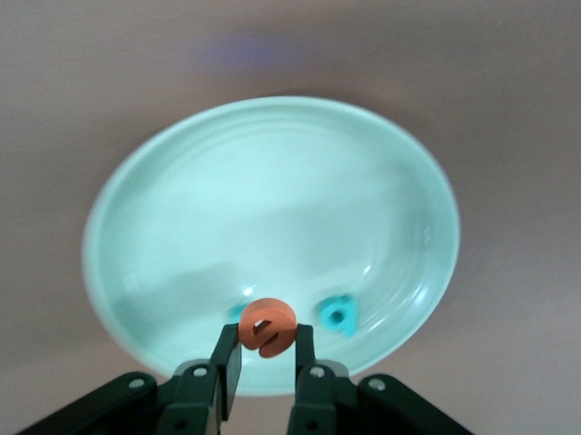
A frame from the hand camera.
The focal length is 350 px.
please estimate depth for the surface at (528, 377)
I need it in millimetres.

321mm

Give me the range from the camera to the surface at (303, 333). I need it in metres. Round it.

0.15m

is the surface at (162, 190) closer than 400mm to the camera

Yes

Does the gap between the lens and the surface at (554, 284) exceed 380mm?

No

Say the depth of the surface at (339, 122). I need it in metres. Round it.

0.17m

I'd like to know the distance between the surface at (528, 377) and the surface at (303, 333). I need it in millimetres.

293mm

